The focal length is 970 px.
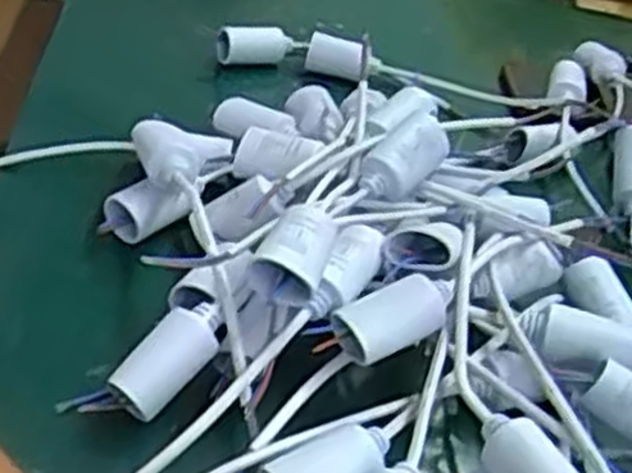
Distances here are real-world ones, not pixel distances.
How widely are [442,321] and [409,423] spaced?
0.046 m

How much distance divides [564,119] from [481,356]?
0.845 ft

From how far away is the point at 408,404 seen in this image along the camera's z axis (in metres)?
0.415

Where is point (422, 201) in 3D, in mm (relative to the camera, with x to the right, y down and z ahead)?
(53, -17, 484)

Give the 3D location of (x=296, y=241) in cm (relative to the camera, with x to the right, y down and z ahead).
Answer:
(-0.8, 0.2, 40.2)

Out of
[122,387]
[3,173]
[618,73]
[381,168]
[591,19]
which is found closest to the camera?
[122,387]

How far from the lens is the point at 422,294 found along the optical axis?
1.391 feet

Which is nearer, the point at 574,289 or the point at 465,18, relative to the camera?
the point at 574,289

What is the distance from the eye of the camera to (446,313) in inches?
16.73

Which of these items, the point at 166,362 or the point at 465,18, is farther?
the point at 465,18

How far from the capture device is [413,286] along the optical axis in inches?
16.76

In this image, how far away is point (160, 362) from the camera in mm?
403

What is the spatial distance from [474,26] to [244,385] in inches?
22.79

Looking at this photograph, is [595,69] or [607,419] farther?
[595,69]

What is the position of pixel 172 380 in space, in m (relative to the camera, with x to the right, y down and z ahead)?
(-0.059, 0.059, 0.406)

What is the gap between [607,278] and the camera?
1.541ft

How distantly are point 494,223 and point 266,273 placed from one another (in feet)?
0.437

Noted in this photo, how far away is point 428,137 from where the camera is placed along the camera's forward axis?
482 millimetres

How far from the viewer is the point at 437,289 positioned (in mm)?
424

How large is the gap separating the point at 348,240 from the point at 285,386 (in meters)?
0.074

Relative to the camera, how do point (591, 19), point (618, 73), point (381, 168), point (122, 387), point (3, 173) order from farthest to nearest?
point (591, 19)
point (618, 73)
point (3, 173)
point (381, 168)
point (122, 387)

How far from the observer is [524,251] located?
47.1 centimetres

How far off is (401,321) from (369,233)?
0.050 metres
